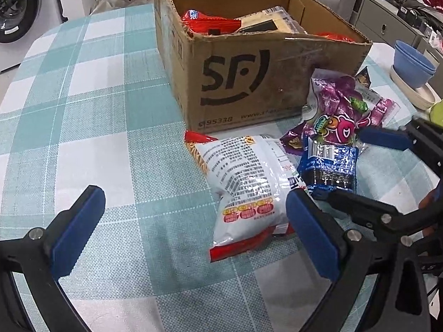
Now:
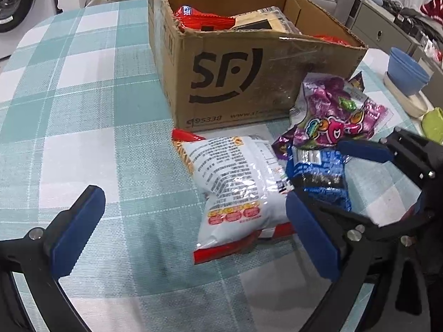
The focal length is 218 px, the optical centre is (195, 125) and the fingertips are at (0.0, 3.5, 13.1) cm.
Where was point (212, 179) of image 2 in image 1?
[226, 178]
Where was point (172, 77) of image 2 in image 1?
[183, 81]
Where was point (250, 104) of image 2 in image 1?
[259, 104]
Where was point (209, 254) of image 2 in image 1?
[225, 251]
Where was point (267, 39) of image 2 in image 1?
[274, 40]
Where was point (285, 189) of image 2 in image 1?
[297, 186]
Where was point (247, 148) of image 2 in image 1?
[258, 147]
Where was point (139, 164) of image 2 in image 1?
[153, 167]
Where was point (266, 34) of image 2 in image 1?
[272, 36]
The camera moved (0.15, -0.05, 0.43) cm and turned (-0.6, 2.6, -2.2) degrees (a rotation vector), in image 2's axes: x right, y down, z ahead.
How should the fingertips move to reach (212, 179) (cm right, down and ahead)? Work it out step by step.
In image 1: (226, 178)
Lens distortion: small
Without the rotation = (226, 178) rotated by (0.6, -2.6, 2.2) degrees = (214, 176)
Parallax in y = 176 − 179 = -3 px, too small to triangulate
Depth by eye ≈ 13.8 cm
Right of the camera = (x − centre x) × depth ÷ focal length = (212 − 195) × 13.8 ÷ 218 = 1.1 cm
Down from the camera = (y − centre y) × depth ÷ focal length = (179 − 125) × 13.8 ÷ 218 = 3.4 cm
Offset = (right, down, depth) − fingertips = (1.1, 3.4, 13.8) − (0.0, 3.5, 13.1) = (1.1, -0.1, 0.7) cm
Between the fingers? maybe
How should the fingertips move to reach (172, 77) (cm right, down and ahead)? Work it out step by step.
In image 1: (183, 81)
Lens distortion: small
Without the rotation = (183, 81) rotated by (0.6, -2.6, 2.2) degrees = (175, 78)
Parallax in x = 175 − 172 = 3 px, too small to triangulate
Depth by eye ≈ 16.9 cm
Right of the camera = (x − centre x) × depth ÷ focal length = (172 − 195) × 16.9 ÷ 218 = -1.8 cm
Down from the camera = (y − centre y) × depth ÷ focal length = (77 − 125) × 16.9 ÷ 218 = -3.7 cm
Offset = (right, down, depth) − fingertips = (-1.8, -3.7, 16.9) − (0.0, 3.5, 13.1) = (-1.8, -7.2, 3.8) cm
Between the fingers? no
